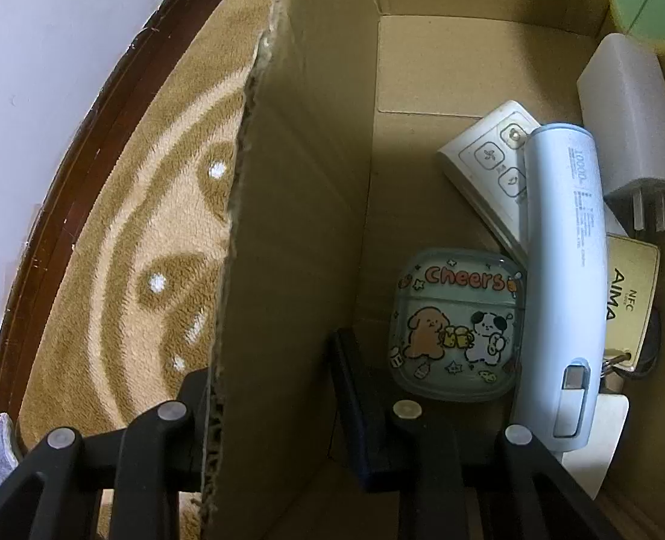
farther item, the surface at x=52, y=129 vs the surface at x=293, y=113: the surface at x=52, y=129
farther item, the surface at x=153, y=195 vs the surface at x=245, y=519: the surface at x=153, y=195
farther item, the surface at x=406, y=136 vs the surface at x=69, y=420: the surface at x=69, y=420
the surface at x=52, y=129–the surface at x=406, y=136 distance: 94.7 centimeters
